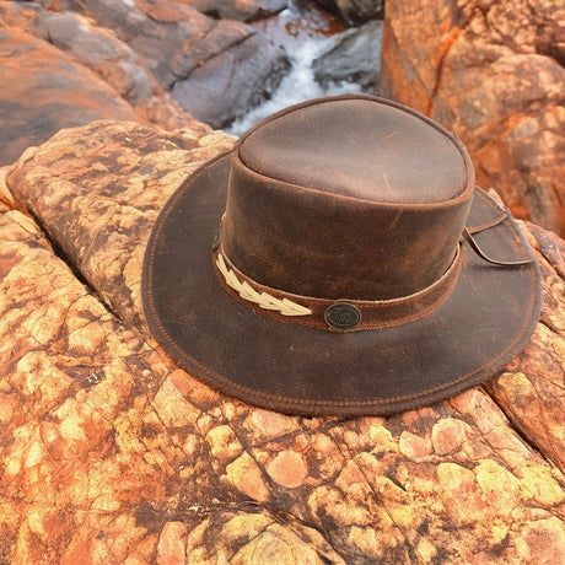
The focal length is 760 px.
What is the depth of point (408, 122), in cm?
63.2
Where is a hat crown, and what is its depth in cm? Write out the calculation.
Pixel: (348, 199)
Endpoints: (227, 211), (473, 187)
Size in pixels = √((473 − 227)² + (211 − 187)²) = 247 px
Real size ≈ 19.7 cm
Depth = focal length × real size / size in pixels = 760 × 19.7 / 247 = 60.6 cm
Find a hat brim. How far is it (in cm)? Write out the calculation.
Pixel: (319, 353)
Endpoints: (143, 297), (526, 338)
Size in pixels = √((526 − 143)² + (338 − 297)²) = 385 px
Real size ≈ 32.9 cm
Depth = focal length × real size / size in pixels = 760 × 32.9 / 385 = 64.9 cm
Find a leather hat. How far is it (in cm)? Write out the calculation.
Pixel: (342, 264)
Endpoints: (146, 264), (537, 268)
Size in pixels = √((537 − 146)² + (268 − 264)²) = 391 px
Real size ≈ 32.4 cm
Depth = focal length × real size / size in pixels = 760 × 32.4 / 391 = 63.0 cm
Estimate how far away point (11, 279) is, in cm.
75.8
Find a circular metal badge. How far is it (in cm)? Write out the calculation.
Pixel: (343, 316)
Endpoints: (324, 315), (360, 317)
Size in pixels = √((360 − 324)² + (317 − 315)²) = 36 px
Real size ≈ 2.9 cm
Depth = focal length × real size / size in pixels = 760 × 2.9 / 36 = 61.2 cm
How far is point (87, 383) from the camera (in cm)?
66.7
